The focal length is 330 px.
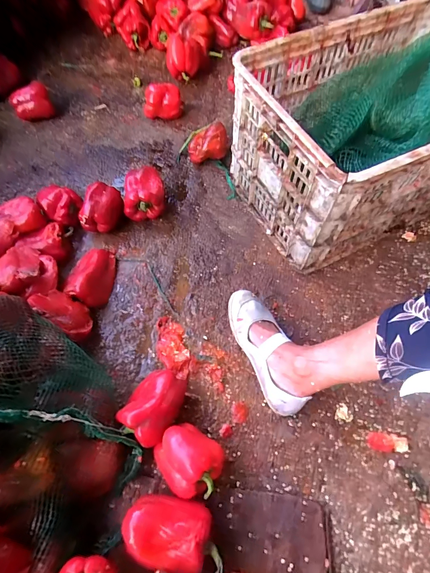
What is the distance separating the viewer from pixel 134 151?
0.88 meters

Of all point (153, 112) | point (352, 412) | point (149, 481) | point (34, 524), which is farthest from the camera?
point (153, 112)

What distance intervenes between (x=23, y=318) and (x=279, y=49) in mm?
634

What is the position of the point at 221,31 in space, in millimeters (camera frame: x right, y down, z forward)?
(19, -754, 974)

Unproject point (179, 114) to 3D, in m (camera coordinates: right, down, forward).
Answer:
(-0.097, -0.473, 0.907)

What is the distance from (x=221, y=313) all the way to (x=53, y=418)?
0.35m

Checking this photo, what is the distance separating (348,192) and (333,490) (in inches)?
18.60

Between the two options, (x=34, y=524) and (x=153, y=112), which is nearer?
(x=34, y=524)

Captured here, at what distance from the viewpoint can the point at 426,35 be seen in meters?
0.70

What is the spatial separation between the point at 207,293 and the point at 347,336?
0.30 meters

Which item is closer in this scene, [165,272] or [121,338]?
[121,338]

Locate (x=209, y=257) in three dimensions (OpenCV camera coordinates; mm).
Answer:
(-13, -66, 742)

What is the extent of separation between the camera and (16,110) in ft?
2.92

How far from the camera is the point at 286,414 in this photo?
0.57m

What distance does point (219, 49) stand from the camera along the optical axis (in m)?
1.02

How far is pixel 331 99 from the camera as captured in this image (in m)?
0.71

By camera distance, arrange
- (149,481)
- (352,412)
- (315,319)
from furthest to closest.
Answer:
(315,319)
(352,412)
(149,481)

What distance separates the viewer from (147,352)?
63.8cm

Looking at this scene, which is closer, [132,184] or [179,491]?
[179,491]

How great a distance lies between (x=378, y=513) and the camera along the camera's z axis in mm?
520

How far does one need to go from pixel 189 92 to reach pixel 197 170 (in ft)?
0.96

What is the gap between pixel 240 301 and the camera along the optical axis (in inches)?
24.70

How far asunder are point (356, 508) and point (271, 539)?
14.7cm
